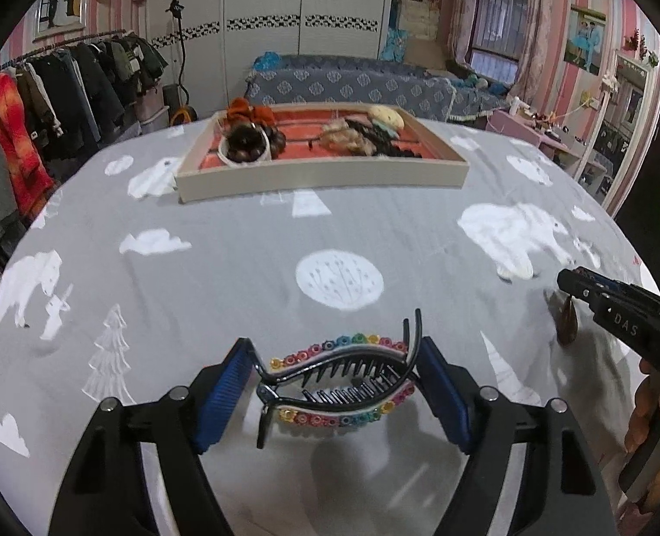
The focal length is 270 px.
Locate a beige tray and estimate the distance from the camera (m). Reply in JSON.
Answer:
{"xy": [319, 181], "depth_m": 0.266}

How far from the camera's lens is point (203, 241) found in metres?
0.214

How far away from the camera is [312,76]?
4.016ft

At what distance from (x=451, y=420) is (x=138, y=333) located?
0.634ft

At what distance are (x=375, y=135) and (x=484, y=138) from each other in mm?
318

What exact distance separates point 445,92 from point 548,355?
185.3 centimetres

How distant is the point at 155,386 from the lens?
0.128 meters

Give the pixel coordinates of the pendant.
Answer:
(566, 324)

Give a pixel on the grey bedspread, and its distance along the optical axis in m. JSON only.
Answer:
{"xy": [228, 287], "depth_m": 0.184}

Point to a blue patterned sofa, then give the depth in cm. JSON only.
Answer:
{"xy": [354, 85], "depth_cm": 130.2}

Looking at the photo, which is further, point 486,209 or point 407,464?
point 486,209

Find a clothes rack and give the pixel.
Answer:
(50,96)

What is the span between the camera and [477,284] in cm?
19.5

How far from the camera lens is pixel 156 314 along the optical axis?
0.162m

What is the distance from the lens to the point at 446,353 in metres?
0.155

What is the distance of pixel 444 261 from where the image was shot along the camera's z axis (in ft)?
0.690

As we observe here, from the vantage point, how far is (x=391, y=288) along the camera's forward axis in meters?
0.190

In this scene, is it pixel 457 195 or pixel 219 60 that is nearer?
pixel 457 195

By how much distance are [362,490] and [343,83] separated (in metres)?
1.683

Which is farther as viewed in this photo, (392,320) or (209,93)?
(209,93)

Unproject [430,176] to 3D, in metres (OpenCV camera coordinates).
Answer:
(0.115, -0.106, 0.281)

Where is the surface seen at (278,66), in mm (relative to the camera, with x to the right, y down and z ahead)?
(-522, -2034, 2089)
